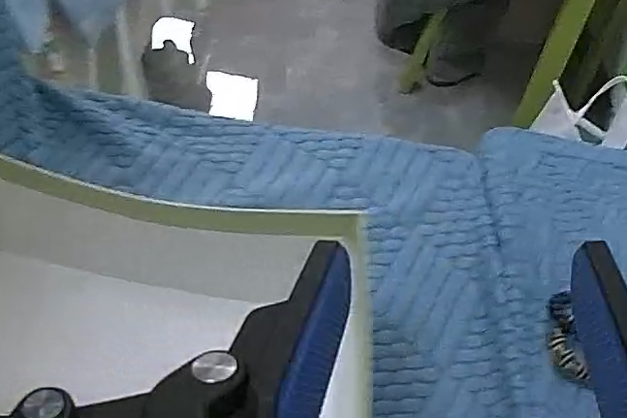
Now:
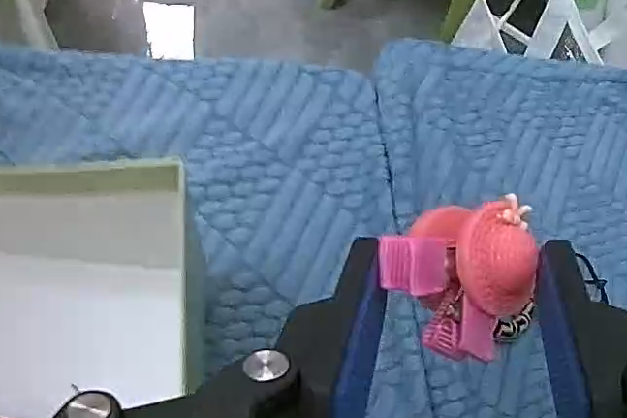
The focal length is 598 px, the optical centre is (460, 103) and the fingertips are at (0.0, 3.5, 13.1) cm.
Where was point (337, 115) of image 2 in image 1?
[451, 189]
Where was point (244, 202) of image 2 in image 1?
[371, 257]
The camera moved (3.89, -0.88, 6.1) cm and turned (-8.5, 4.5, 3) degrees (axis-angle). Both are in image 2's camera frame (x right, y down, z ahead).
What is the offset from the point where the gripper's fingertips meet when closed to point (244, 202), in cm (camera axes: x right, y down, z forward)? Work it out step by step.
Match in image 1: (371, 257)
Lens distortion: too large to triangulate
Depth by eye: about 31.5 cm
Right of the camera: about -12.0 cm
Down from the camera: about 5.5 cm
Offset = (right, down, depth) - fingertips = (-12.0, 5.5, 31.5) - (0.0, 3.5, 13.1) = (-12.0, 2.0, 18.4) cm
Between the fingers? no
